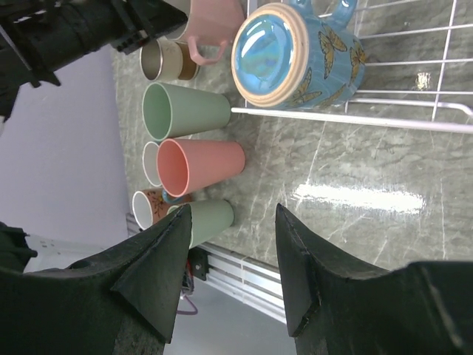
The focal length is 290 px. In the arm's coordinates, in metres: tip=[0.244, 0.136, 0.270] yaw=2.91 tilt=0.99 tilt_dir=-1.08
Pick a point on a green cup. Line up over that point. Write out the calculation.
Green cup: at (185, 111)
Spot straight below the gripper: (403, 160)
Offset right in the image ≈ -0.263 m
Offset up in the image ≈ 0.057 m
Image right, in the arm's axes = (cos(yaw), sin(yaw)) = (cos(2.91), sin(2.91)) = (-0.973, 0.230)
Image up, in the arm's axes = (-sin(yaw), cos(yaw)) = (-0.230, -0.973)
Move = offset right × image right + offset up × image up = -0.263 × (-0.973, 0.230) + 0.057 × (-0.230, -0.973) = (0.243, -0.116) m
Goal = tip + move = (0.244, 0.136) + (0.243, -0.116) = (0.487, 0.020) m
Length of the move = √(0.243² + (-0.116)²) = 0.269 m
Lined up before the move (within 0.02 m)? 0.269 ≥ 0.02, so no
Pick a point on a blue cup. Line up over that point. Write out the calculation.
Blue cup: at (295, 52)
Spot straight below the gripper: (403, 160)
Offset right in the image ≈ -0.035 m
Offset up in the image ≈ 0.097 m
Image right, in the arm's axes = (cos(yaw), sin(yaw)) = (cos(2.91), sin(2.91)) = (-0.973, 0.230)
Image up, in the arm's axes = (-sin(yaw), cos(yaw)) = (-0.230, -0.973)
Move = offset right × image right + offset up × image up = -0.035 × (-0.973, 0.230) + 0.097 × (-0.230, -0.973) = (0.012, -0.102) m
Goal = tip + move = (0.244, 0.136) + (0.012, -0.102) = (0.256, 0.034) m
Length of the move = √(0.012² + (-0.102)²) = 0.103 m
Lined up before the move (within 0.02 m)? 0.103 ≥ 0.02, so no
